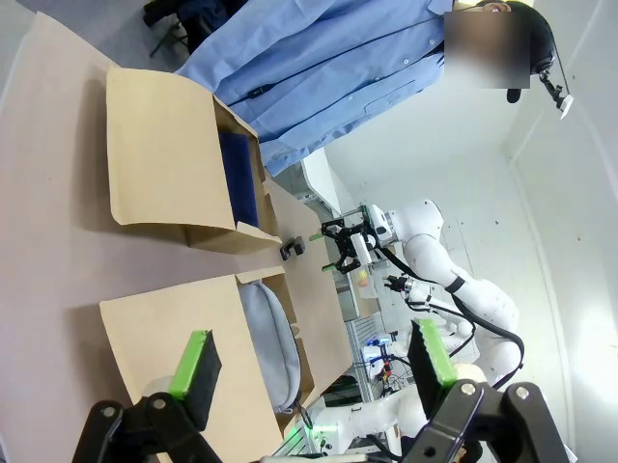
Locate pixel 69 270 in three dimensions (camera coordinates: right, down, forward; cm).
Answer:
(-23.6, 3.3, 28.8)

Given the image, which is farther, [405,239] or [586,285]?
[586,285]

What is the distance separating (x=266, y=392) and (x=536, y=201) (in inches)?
146.79

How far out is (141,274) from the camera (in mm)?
391

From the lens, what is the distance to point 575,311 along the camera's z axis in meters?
2.655

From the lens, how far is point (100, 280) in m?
0.325

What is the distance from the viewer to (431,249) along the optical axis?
85.3 cm

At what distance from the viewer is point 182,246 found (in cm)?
48.6

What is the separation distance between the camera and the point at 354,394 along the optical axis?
2.252 meters

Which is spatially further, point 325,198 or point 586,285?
point 586,285

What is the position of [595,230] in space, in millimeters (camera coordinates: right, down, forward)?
(2468, -57, 2295)

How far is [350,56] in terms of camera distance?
0.668 metres

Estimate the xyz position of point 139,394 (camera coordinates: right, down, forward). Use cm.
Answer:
(-15.3, 14.3, 26.9)

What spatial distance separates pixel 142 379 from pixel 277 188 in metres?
0.742

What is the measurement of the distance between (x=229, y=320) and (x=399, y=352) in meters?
2.158

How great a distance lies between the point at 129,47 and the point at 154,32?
0.402 meters

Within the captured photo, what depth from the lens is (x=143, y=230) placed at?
41.5 cm

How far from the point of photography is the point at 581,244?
2.507m

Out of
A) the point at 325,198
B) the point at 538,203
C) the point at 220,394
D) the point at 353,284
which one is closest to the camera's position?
the point at 220,394

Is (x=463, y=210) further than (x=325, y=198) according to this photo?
Yes

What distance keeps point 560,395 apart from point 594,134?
2.593 metres

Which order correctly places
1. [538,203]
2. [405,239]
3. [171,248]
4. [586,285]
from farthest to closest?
[538,203], [586,285], [405,239], [171,248]

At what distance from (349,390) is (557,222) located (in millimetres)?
2560
